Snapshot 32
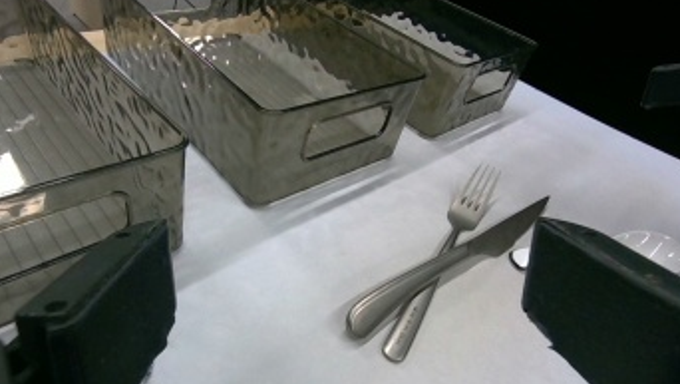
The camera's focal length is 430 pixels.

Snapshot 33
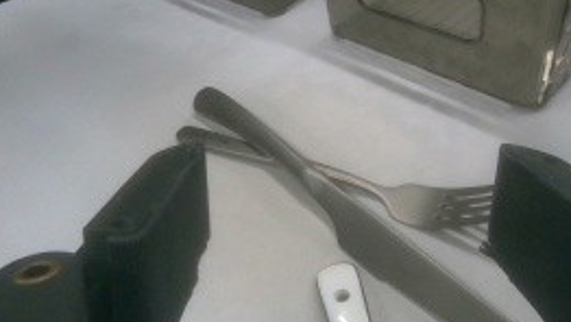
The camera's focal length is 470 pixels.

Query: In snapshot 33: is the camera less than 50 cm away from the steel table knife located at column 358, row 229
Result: Yep
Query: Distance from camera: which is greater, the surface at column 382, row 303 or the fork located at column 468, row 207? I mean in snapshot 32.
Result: fork located at column 468, row 207
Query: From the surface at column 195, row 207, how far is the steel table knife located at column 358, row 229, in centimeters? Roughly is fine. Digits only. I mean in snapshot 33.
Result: 13
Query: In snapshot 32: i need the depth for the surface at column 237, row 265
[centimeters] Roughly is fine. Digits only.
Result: 25
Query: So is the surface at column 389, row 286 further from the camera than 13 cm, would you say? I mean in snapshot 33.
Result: Yep
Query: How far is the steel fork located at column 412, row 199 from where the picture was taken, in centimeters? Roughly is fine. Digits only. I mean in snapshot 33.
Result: 22
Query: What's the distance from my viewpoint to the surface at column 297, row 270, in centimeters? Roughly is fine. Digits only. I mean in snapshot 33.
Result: 21
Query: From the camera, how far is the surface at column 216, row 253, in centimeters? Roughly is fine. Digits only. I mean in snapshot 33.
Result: 22
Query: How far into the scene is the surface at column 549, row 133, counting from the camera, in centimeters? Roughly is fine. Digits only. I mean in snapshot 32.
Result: 49
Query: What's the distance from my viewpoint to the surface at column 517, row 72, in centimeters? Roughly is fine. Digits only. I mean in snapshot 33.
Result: 23
